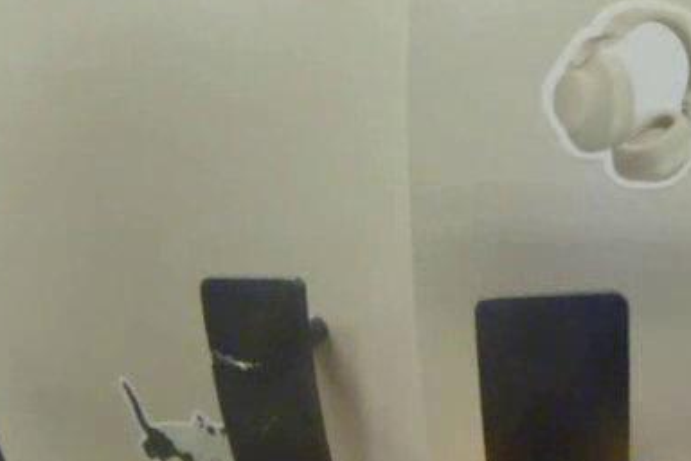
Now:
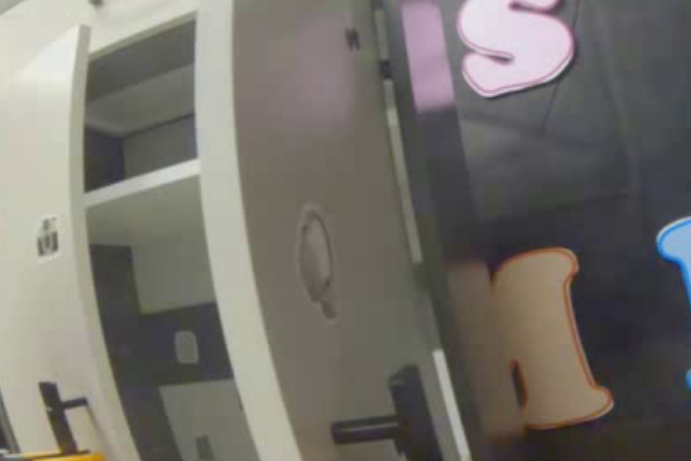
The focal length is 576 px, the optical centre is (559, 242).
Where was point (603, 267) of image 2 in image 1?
out of view
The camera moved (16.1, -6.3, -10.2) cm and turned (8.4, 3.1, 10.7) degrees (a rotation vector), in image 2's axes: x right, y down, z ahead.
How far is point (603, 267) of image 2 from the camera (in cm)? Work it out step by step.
In image 1: out of view, so can't triangulate
Depth by eye ≈ 91.8 cm
